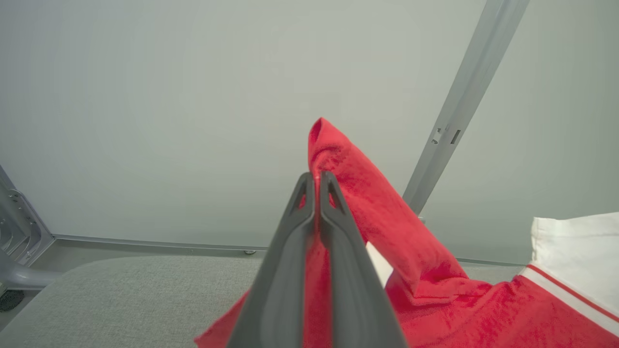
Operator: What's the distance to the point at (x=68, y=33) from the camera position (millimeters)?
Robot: roughly 366 mm
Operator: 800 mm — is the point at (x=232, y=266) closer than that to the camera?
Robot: yes
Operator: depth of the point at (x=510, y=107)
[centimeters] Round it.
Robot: roughly 47 cm
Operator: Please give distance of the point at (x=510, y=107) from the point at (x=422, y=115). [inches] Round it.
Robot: roughly 7 in
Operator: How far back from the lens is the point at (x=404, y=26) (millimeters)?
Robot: roughly 382 mm
